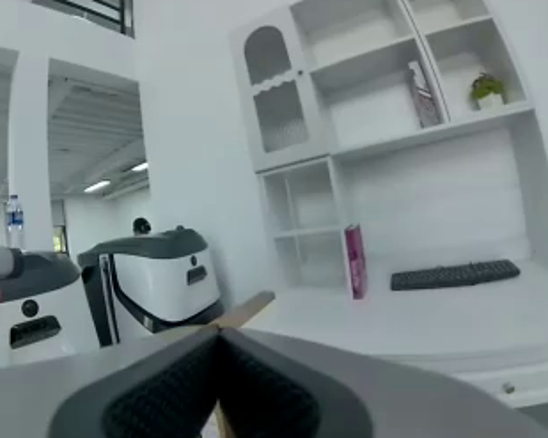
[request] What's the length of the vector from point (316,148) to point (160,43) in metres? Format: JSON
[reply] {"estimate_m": 1.725}
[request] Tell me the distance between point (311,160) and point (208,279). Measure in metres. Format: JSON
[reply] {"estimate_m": 0.862}
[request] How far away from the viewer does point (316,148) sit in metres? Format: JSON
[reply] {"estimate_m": 0.956}
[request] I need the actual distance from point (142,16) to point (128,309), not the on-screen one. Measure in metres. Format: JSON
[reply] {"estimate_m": 2.444}
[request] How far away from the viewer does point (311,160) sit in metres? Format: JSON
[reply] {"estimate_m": 0.971}
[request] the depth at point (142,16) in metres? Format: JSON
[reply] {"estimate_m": 1.822}
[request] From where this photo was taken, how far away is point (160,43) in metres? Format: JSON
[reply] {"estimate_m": 1.727}
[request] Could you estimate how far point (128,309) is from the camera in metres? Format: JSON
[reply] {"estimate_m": 1.112}
